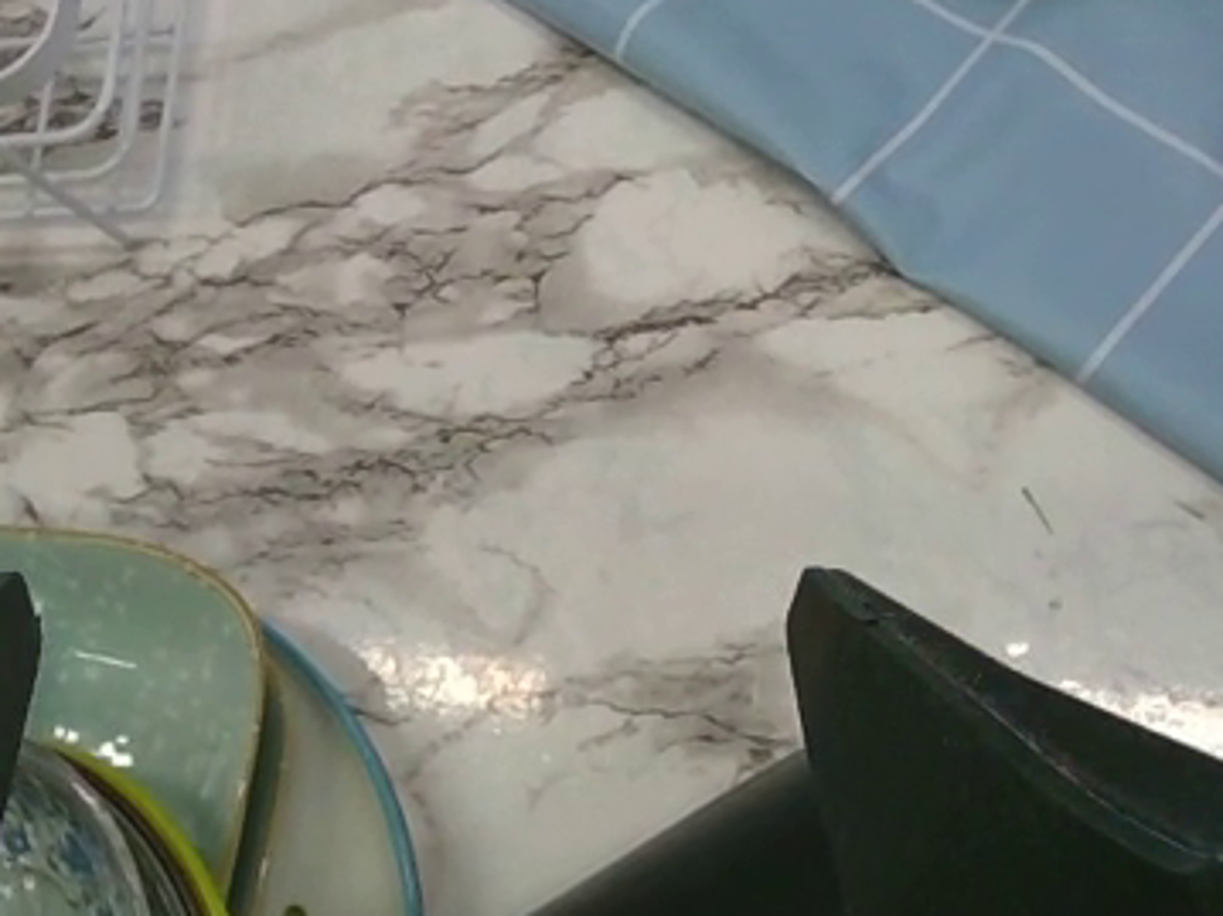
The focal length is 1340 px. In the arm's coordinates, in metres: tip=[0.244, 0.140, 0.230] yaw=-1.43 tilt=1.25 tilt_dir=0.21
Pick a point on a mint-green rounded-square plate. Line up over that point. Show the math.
Mint-green rounded-square plate: pixel (151, 682)
Spot straight below the gripper: (618, 801)
Offset right in the picture ~ -0.105 m
Offset up in the picture ~ 0.026 m
Picture right, in the arm's axes = (cos(yaw), sin(yaw)) = (cos(-1.43), sin(-1.43)) = (0.140, -0.990)
Picture up, in the arm's axes = (-sin(yaw), cos(yaw)) = (0.990, 0.140)
Move = offset right * picture right + offset up * picture up = -0.105 * (0.140, -0.990) + 0.026 * (0.990, 0.140) = (0.011, 0.108) m
Target = tip + move = (0.244, 0.140) + (0.011, 0.108) = (0.255, 0.248) m
Distance to move = sqrt(0.011**2 + 0.108**2) = 0.109 m
Lined up already (within 0.02 m)? 0.109 >= 0.02, so no
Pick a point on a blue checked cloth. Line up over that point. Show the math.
Blue checked cloth: pixel (1013, 120)
Spot straight below the gripper: (618, 801)
Offset right in the picture ~ 0.123 m
Offset up in the picture ~ 0.182 m
Picture right, in the arm's axes = (cos(yaw), sin(yaw)) = (cos(-1.43), sin(-1.43)) = (0.140, -0.990)
Picture up, in the arm's axes = (-sin(yaw), cos(yaw)) = (0.990, 0.140)
Move = offset right * picture right + offset up * picture up = 0.123 * (0.140, -0.990) + 0.182 * (0.990, 0.140) = (0.197, -0.096) m
Target = tip + move = (0.244, 0.140) + (0.197, -0.096) = (0.441, 0.044) m
Distance to move = sqrt(0.197**2 + (-0.096)**2) = 0.219 m
Lined up already (within 0.02 m)? 0.219 >= 0.02, so no
